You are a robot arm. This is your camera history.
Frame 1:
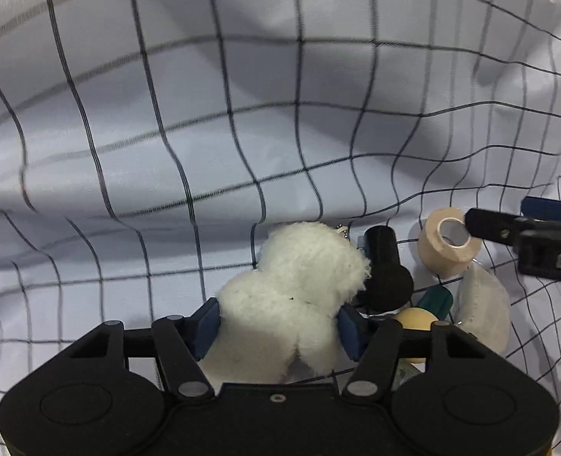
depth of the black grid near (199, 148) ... 14.3 cm.
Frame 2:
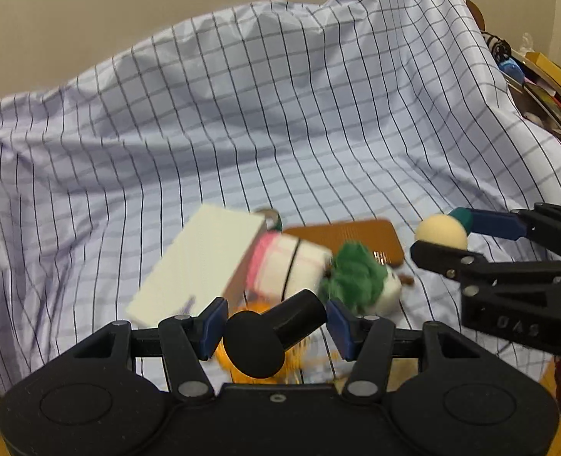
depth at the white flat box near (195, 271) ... 29.9 cm.
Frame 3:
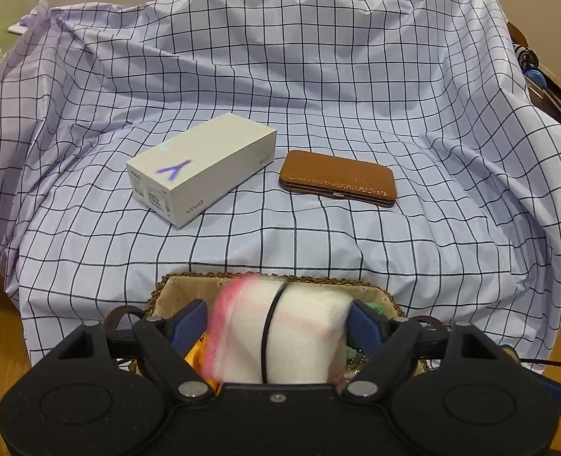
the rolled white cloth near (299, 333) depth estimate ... 12.1 cm.
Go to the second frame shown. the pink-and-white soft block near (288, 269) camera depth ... 28.7 cm.
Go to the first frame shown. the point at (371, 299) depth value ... 17.3 cm.
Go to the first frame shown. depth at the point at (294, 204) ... 17.7 cm.
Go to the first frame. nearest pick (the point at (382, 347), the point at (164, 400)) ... The point at (164, 400).
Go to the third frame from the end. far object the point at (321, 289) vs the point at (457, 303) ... The point at (457, 303).
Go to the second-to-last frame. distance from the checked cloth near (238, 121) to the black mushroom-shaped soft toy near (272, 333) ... 41.4 cm.
